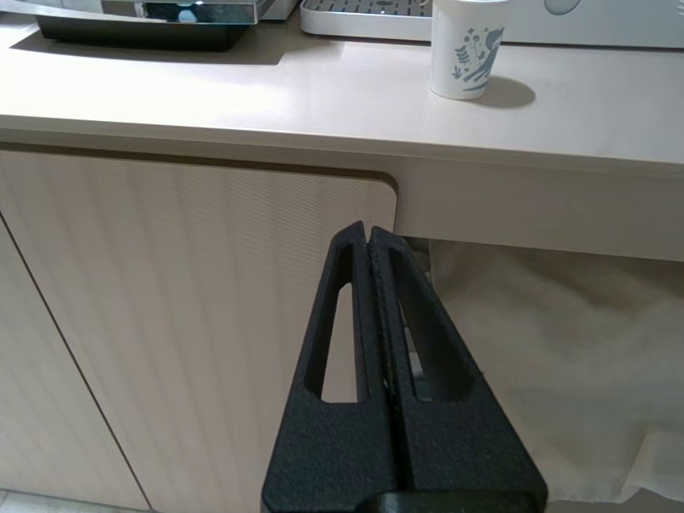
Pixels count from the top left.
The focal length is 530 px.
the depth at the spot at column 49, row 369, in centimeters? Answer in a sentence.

From where the picture was taken, the spot at column 49, row 369 is about 71.5 centimeters away.

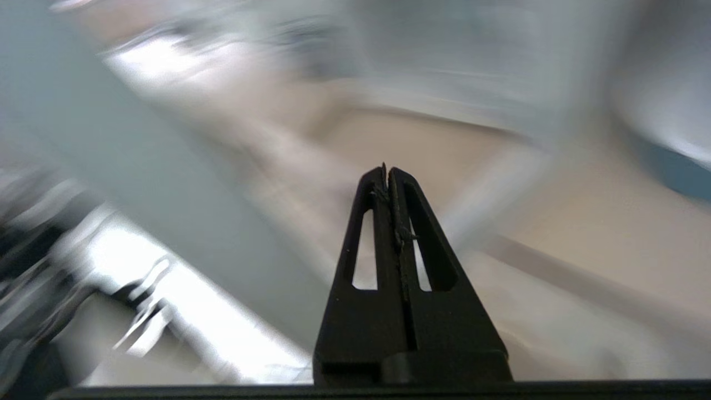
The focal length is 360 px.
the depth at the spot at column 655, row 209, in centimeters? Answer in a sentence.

From where the picture was taken, the spot at column 655, row 209 is about 38.4 centimeters away.

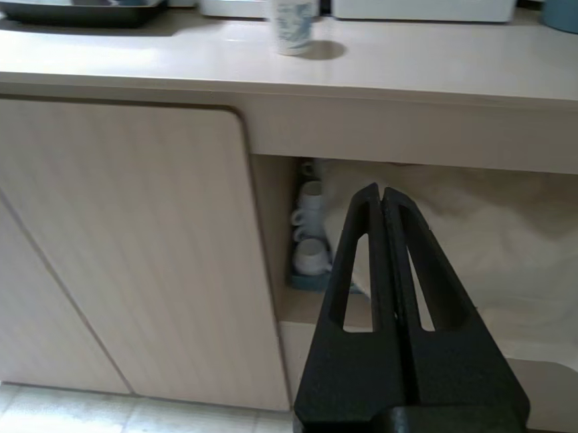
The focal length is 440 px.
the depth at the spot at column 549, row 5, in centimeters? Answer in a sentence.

From where the picture was taken, the spot at column 549, row 5 is about 61.6 centimeters away.

